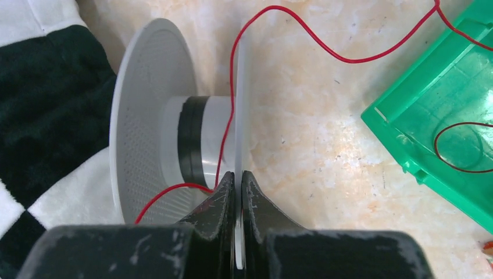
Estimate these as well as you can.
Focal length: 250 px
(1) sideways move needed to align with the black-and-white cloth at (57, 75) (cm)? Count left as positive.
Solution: +19.5
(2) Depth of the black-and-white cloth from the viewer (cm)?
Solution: 26.2
